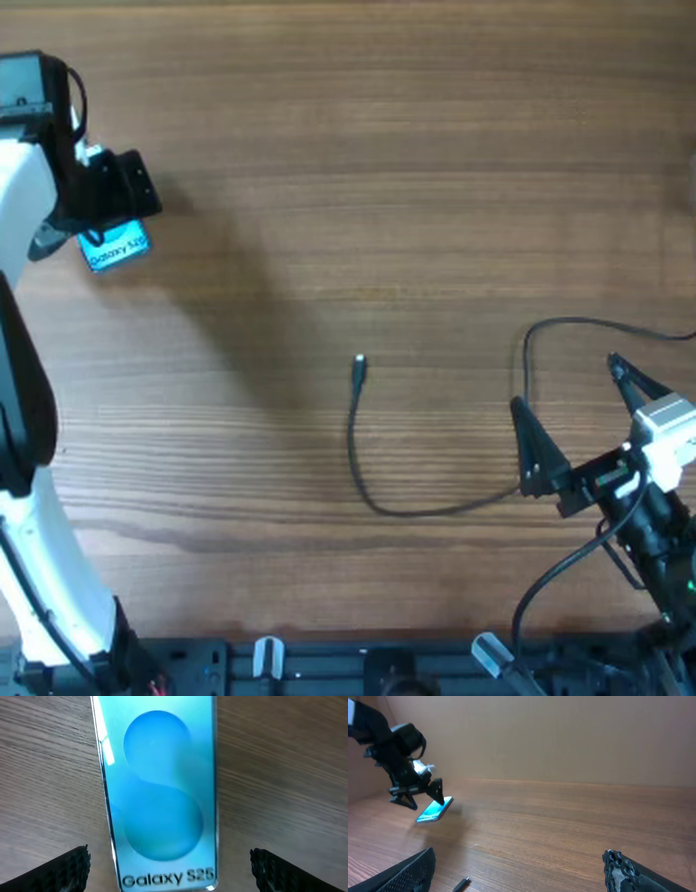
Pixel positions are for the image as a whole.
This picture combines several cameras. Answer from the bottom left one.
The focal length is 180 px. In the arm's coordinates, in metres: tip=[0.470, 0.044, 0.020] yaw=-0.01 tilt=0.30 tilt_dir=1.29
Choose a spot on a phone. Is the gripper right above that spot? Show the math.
Phone: at (160, 794)
Where the gripper would land: (170, 840)
Gap right in the picture: about -0.006 m
Gap up in the picture: about 0.031 m
Picture right, in the arm's axes = (cos(yaw), sin(yaw)) = (cos(-0.01), sin(-0.01)) = (1.000, -0.010)
Picture up, in the arm's axes = (-sin(yaw), cos(yaw)) = (0.010, 1.000)
Move = gap right * picture right + gap up * picture up = -0.006 * (1.000, -0.010) + 0.031 * (0.010, 1.000) = (-0.006, 0.031) m
Goal = tip + move = (0.470, 0.044) + (-0.006, 0.031) = (0.464, 0.075) m
Length of the move = sqrt((-0.006)^2 + 0.031^2) = 0.032 m
Lined up (within 0.02 m)? 0.032 >= 0.02, so no
